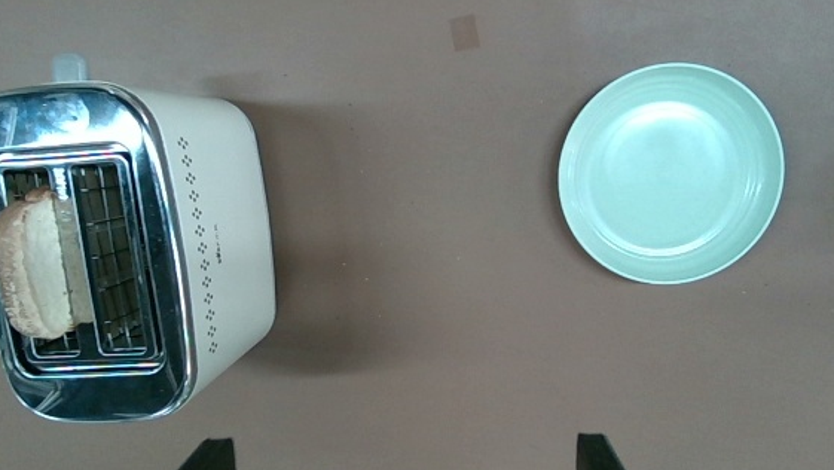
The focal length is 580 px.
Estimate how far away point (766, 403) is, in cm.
56.7
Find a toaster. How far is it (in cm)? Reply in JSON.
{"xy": [155, 173], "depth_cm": 39.3}
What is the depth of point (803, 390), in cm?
56.2
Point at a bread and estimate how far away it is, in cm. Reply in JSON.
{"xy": [33, 280], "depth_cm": 37.6}
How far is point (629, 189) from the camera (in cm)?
53.9
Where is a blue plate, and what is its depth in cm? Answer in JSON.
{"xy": [671, 176], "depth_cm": 53.5}
